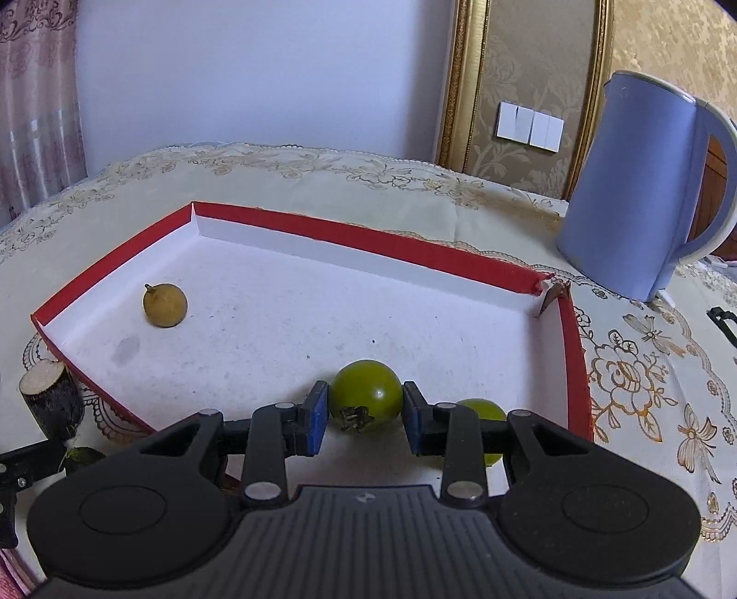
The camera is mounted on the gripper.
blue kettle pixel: [644, 184]
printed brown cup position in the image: Not in frame
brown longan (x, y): [165, 305]
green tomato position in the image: [366, 395]
